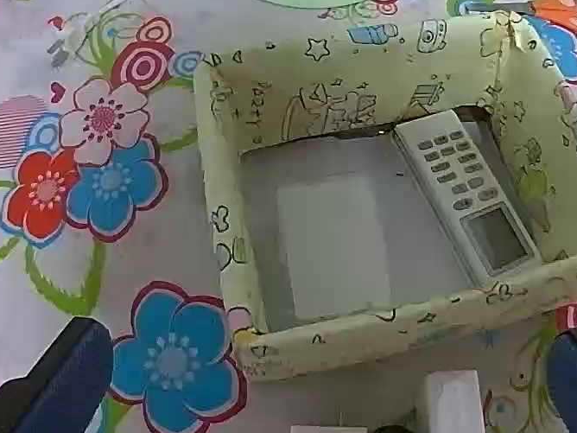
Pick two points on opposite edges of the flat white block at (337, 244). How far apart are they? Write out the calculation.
Real span ≈ 5.3 cm
Edges: (284, 253), (384, 237)
Apparent span = √((384 - 284)² + (253 - 237)²) = 101 px
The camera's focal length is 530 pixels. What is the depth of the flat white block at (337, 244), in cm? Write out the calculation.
Depth = focal length · real span / apparent span = 530 · 5.3 / 101 = 27.8 cm
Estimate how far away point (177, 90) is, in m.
0.371
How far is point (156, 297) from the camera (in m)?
0.296
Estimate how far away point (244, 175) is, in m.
0.325
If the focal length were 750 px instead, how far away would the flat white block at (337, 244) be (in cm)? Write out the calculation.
Depth = focal length · real span / apparent span = 750 · 5.3 / 101 = 39.4 cm
